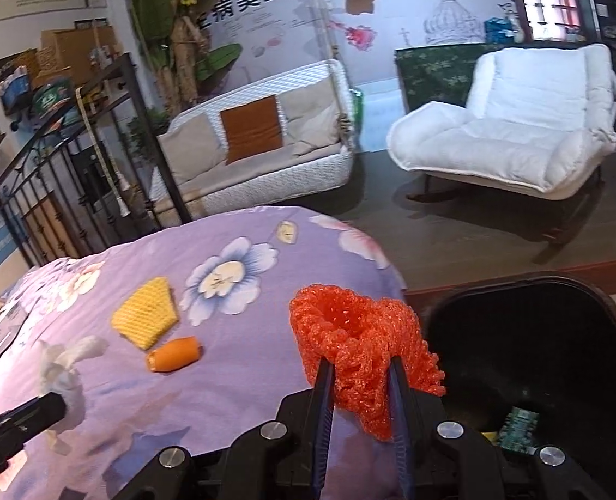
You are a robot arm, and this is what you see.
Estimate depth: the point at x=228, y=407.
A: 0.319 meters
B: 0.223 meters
B
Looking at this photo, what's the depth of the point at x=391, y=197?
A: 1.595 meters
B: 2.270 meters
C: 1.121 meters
A
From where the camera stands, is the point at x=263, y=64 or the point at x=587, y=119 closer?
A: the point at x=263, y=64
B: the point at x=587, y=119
B
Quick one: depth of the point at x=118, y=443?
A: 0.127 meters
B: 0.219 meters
B
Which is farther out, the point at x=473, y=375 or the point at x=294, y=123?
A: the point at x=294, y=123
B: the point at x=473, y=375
A
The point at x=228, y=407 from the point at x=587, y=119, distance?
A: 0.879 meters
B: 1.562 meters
B
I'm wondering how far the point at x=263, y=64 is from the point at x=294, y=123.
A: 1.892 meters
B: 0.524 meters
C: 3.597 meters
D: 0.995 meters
D
